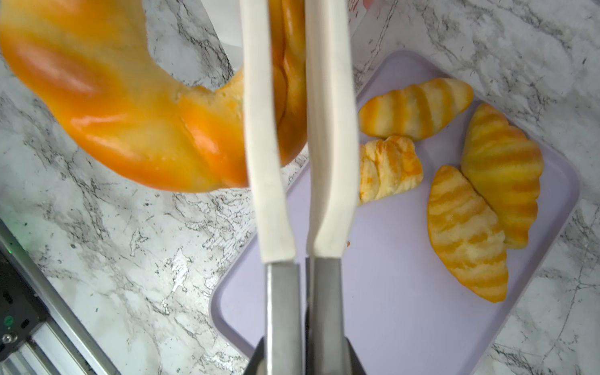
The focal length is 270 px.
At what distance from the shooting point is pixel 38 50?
80mm

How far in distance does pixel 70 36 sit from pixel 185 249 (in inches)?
10.53

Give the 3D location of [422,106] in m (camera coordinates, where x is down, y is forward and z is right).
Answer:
(-0.081, 0.287, 0.130)

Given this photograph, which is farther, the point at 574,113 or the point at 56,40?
the point at 574,113

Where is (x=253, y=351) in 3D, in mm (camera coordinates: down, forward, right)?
(169, 292, -51)

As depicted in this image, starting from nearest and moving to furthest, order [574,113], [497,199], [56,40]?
[56,40], [497,199], [574,113]

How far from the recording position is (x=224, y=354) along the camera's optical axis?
29.9 centimetres

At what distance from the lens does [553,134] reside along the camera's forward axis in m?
0.32

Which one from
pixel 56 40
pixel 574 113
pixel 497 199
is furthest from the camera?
pixel 574 113

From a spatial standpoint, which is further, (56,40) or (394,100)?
(394,100)

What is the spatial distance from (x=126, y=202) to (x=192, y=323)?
6.12 inches

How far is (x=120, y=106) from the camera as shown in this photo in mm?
87

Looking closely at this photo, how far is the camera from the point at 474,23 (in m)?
0.34

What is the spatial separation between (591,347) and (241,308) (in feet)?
1.27

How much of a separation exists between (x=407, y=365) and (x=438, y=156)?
222 millimetres

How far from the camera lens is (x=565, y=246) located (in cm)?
29.7

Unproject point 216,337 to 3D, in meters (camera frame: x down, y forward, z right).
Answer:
(0.159, 0.302, -0.094)

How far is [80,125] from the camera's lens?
0.284ft

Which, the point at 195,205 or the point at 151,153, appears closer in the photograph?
the point at 151,153

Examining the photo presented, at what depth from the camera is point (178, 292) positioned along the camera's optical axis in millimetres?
311

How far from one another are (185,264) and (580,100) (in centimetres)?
50.7

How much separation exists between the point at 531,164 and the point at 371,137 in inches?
6.30

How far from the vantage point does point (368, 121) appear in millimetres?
305
